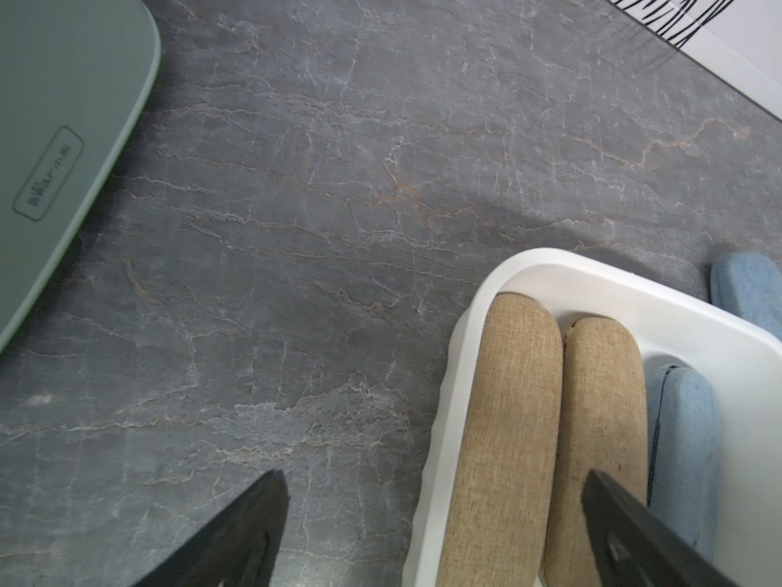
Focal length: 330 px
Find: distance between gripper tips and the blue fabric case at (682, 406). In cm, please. 21.3 cm
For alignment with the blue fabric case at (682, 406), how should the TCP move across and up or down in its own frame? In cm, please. 16.8 cm right and 7.6 cm down
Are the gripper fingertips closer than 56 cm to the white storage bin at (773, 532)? yes
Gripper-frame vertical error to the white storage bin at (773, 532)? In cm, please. 13.4 cm down
